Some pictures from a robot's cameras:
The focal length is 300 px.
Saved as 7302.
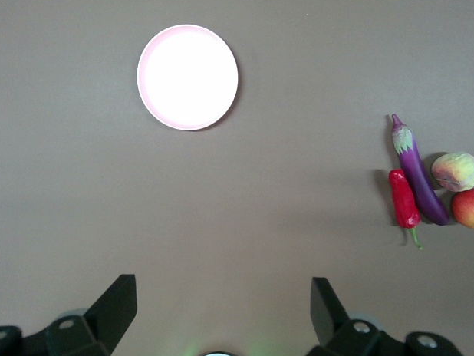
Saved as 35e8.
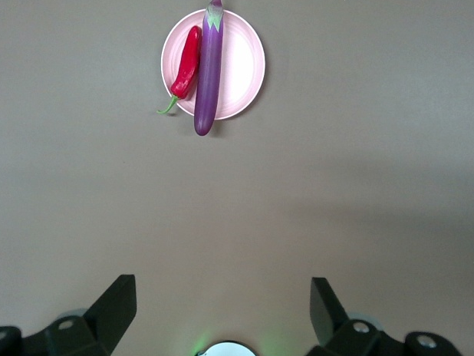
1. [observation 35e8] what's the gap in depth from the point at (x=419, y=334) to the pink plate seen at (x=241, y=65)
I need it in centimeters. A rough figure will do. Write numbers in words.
Forty-seven centimetres
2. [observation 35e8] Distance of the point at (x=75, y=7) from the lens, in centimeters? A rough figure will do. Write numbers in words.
Fifty-nine centimetres
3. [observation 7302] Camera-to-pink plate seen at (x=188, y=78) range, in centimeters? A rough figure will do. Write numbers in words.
Sixty centimetres
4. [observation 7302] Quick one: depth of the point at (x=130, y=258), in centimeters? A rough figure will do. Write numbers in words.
Sixty-seven centimetres
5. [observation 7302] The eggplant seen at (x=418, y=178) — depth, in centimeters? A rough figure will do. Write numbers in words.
Fifty-seven centimetres
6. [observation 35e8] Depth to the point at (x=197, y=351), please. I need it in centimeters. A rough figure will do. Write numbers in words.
Seventy-two centimetres
